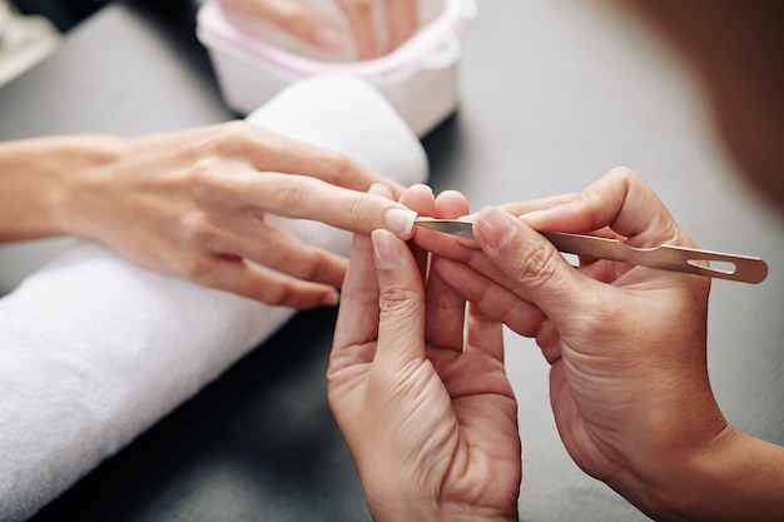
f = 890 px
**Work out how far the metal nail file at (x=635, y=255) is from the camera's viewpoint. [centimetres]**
35.5 cm

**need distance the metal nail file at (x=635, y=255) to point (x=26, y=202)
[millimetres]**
305 mm

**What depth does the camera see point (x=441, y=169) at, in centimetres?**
50.6 cm

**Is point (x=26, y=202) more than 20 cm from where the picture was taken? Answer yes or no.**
Yes

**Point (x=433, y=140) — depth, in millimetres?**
524 mm

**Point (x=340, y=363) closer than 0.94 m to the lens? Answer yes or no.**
Yes

